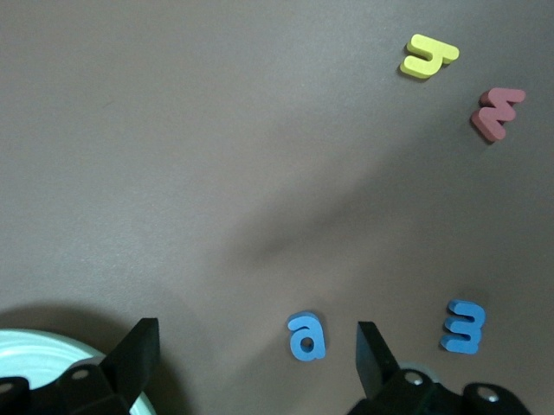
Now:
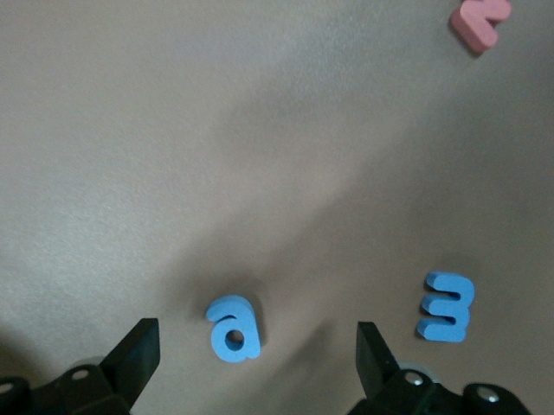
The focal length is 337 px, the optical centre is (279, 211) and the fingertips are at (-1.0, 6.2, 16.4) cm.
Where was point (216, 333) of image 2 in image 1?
[294, 339]
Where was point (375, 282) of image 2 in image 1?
[410, 306]
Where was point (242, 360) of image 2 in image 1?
[312, 359]
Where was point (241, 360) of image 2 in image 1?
[311, 359]
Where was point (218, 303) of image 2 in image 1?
[296, 317]
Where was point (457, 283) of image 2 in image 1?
[472, 309]
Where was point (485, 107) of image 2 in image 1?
[495, 180]
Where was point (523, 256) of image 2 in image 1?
[523, 291]
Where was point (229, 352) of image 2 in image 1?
[303, 353]
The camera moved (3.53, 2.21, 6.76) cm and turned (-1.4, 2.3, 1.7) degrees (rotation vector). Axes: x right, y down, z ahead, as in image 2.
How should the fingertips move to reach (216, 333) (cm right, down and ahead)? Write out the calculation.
Match in image 1: (294, 339)
Lens distortion: small
Without the rotation = (294, 339) rotated by (1.4, -2.3, -1.7) degrees = (284, 329)
Parallax in x = 284 − 216 = 68 px
Pixels from centre = 284 − 279 = 5 px
Depth = (focal length × move right − pixels from centre × move ahead) ÷ parallax = (337 × 3.53 − 5 × 6.76) ÷ 68 = (1189.61 − 33.8) ÷ 68 = 1155.81 ÷ 68 = 17.0 cm
Right of the camera = (x − centre x) × depth ÷ focal length = (216 − 279) × 17.0 ÷ 337 = -3.2 cm
Down from the camera = (y − centre y) × depth ÷ focal length = (333 − 211) × 17.0 ÷ 337 = 6.2 cm
Offset = (right, down, depth) − fingertips = (-3.2, 6.2, 17.0) − (-1.0, 6.2, 16.4) = (-2.2, 0.0, 0.6) cm
Between the fingers? maybe
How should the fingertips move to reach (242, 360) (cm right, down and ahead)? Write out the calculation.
Match in image 1: (312, 359)
Lens distortion: small
Without the rotation = (312, 359) rotated by (1.4, -2.3, -1.7) degrees = (302, 348)
Parallax in x = 302 − 242 = 60 px
Pixels from centre = 302 − 279 = 23 px
Depth = (focal length × move right − pixels from centre × move ahead) ÷ parallax = (337 × 3.53 − 23 × 6.76) ÷ 60 = (1189.61 − 155.48) ÷ 60 = 1034.13 ÷ 60 = 17.2 cm
Right of the camera = (x − centre x) × depth ÷ focal length = (242 − 279) × 17.2 ÷ 337 = -1.9 cm
Down from the camera = (y − centre y) × depth ÷ focal length = (360 − 211) × 17.2 ÷ 337 = 7.6 cm
Offset = (right, down, depth) − fingertips = (-1.9, 7.6, 17.2) − (-1.0, 6.2, 16.4) = (-0.9, 1.4, 0.8) cm
Between the fingers? maybe
